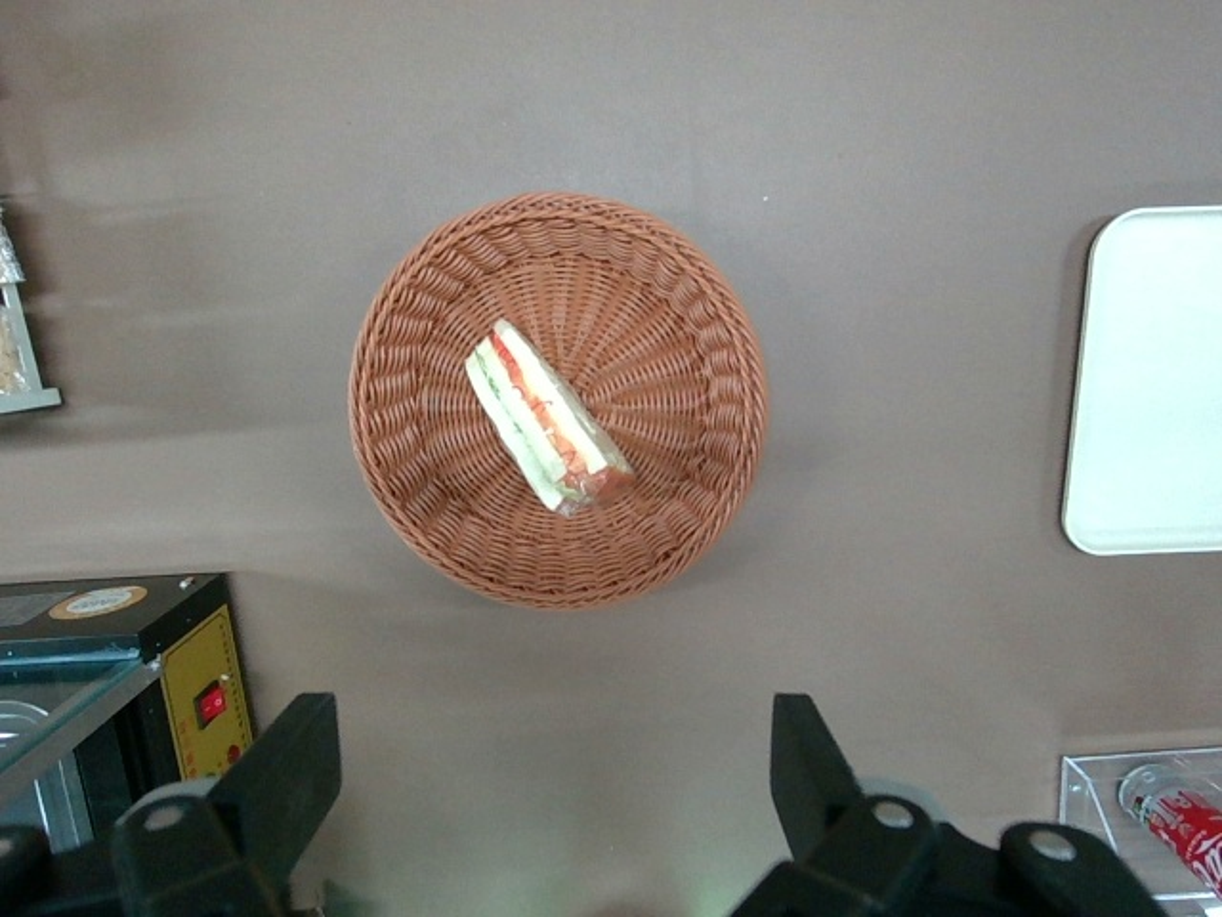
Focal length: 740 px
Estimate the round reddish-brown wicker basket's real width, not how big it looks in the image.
About 29.1 centimetres.
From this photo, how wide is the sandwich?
About 5.6 centimetres.
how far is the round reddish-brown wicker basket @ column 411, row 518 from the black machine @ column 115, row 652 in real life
About 20.6 centimetres.
